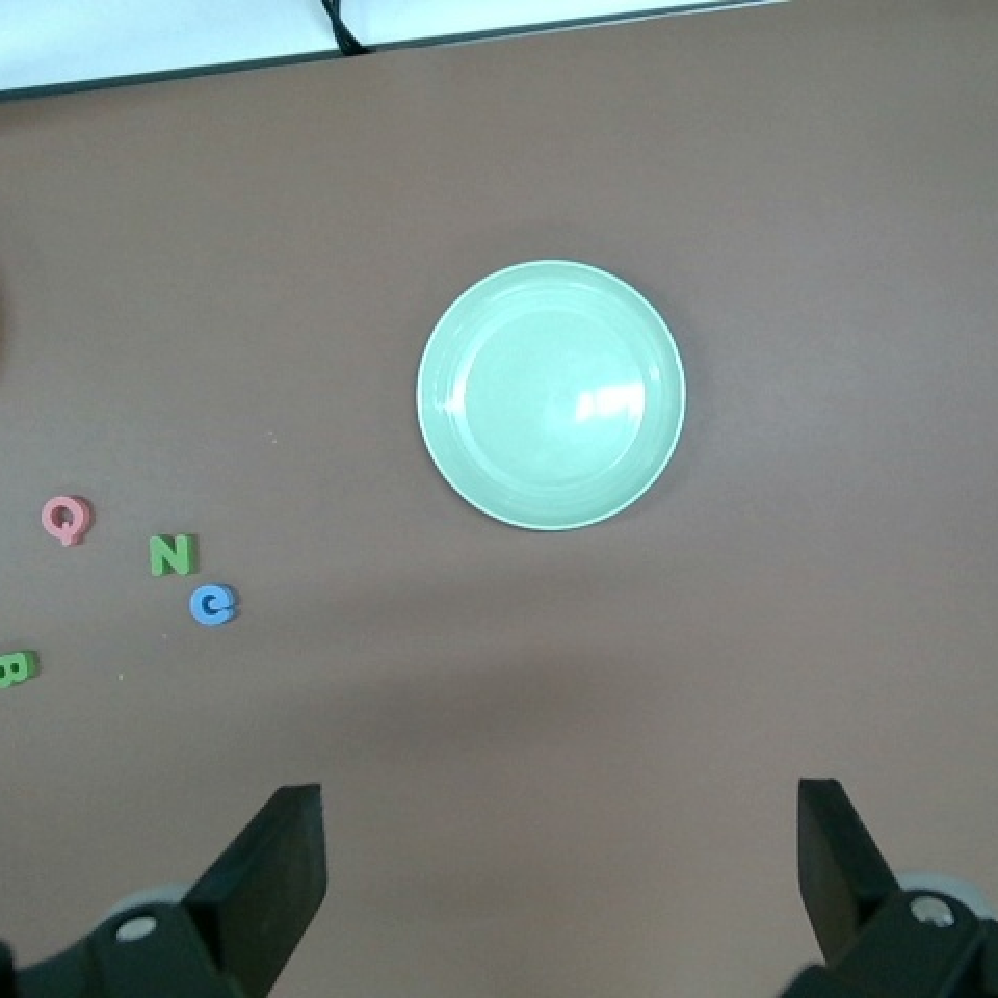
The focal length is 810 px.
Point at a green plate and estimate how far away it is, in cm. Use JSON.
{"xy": [547, 391], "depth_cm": 61.1}
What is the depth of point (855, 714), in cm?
61.6
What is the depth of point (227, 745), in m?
0.63
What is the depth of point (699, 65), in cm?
60.3
